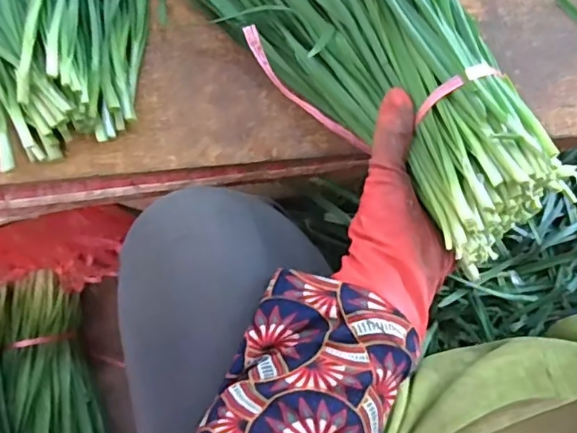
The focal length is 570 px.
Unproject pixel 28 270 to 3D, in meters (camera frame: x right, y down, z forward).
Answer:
(-0.315, 0.062, 0.773)

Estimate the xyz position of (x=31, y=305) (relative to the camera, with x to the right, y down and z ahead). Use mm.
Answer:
(-318, 109, 794)

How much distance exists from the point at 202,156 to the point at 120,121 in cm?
7.3

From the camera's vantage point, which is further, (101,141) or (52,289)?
(52,289)

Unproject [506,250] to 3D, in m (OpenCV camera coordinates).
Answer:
(0.262, 0.040, 0.651)

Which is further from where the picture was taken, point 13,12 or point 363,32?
point 13,12

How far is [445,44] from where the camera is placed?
0.352 m

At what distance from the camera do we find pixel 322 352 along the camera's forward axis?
32.3 centimetres

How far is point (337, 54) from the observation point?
401 millimetres

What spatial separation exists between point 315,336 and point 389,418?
10.1cm

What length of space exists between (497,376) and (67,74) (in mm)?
392

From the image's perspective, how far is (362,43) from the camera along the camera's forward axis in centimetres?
38.9

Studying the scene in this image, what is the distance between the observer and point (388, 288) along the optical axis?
347 mm

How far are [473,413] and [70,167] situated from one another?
0.366 meters

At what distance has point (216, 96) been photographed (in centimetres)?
48.0

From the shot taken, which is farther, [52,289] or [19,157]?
[52,289]

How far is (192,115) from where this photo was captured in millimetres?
475

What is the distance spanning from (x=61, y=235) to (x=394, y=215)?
49.6 centimetres

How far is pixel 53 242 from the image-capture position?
730 millimetres

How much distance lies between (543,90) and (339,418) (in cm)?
32.0

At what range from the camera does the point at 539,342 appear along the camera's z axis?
464 mm

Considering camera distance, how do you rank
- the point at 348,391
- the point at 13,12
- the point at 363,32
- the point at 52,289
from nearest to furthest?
1. the point at 348,391
2. the point at 363,32
3. the point at 13,12
4. the point at 52,289

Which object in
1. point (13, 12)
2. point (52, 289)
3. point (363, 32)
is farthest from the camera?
point (52, 289)
